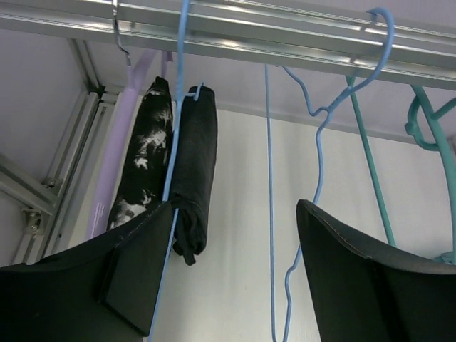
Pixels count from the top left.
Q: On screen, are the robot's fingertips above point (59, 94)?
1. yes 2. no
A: 2. no
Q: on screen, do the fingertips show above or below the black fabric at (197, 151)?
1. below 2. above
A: 1. below
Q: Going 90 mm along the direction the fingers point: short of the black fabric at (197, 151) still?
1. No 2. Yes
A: 2. Yes
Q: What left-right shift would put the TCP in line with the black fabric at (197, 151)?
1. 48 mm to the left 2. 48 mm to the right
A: 1. 48 mm to the left
